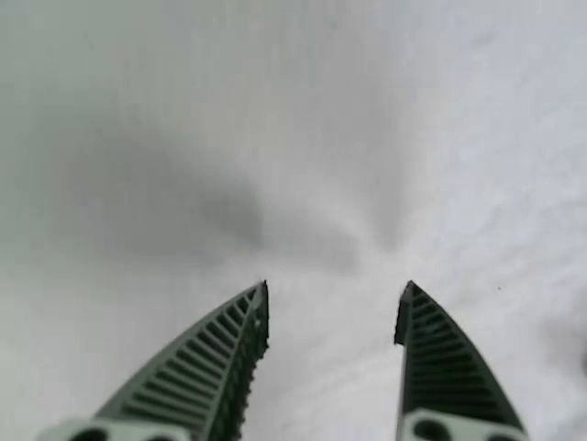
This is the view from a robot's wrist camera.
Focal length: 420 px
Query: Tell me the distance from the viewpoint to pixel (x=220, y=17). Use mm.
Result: About 110 mm from the camera.
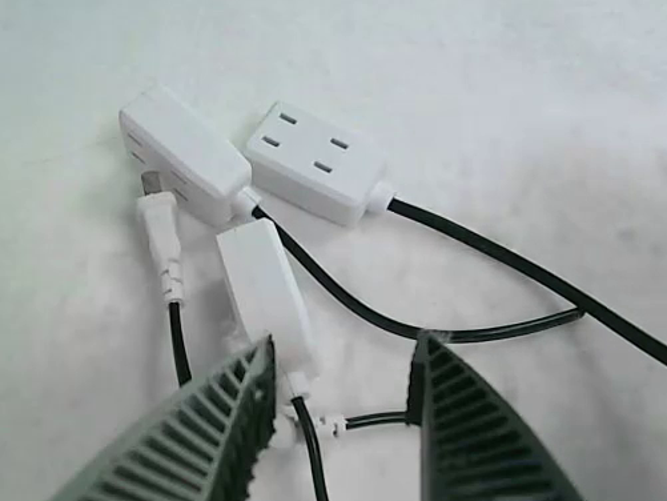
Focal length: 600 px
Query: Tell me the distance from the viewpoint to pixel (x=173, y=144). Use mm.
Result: About 187 mm from the camera.
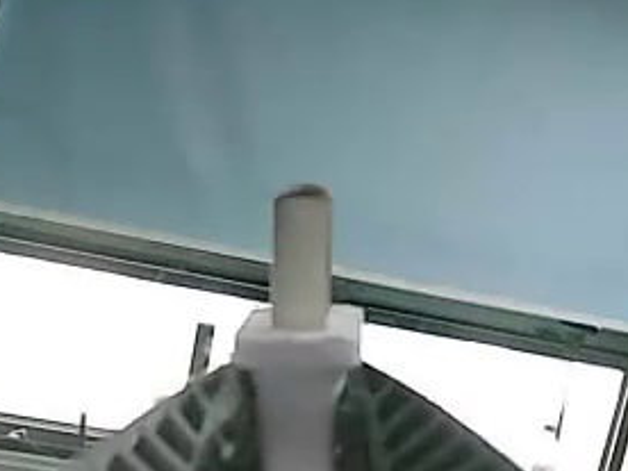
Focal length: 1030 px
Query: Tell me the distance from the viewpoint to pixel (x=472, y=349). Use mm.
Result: About 2204 mm from the camera.
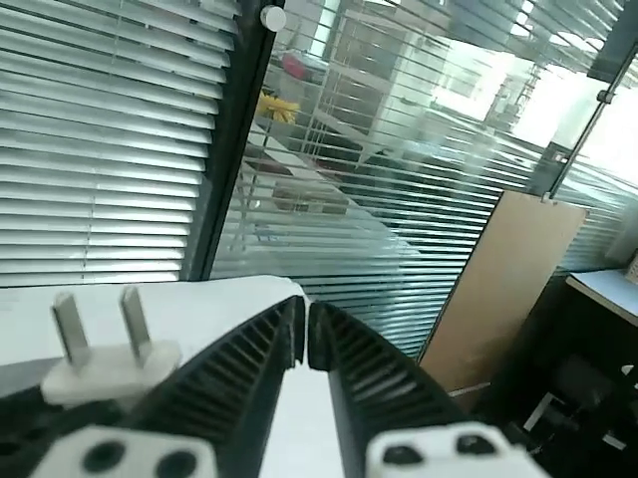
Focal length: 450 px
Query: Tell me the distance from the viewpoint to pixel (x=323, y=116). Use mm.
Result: About 771 mm from the camera.
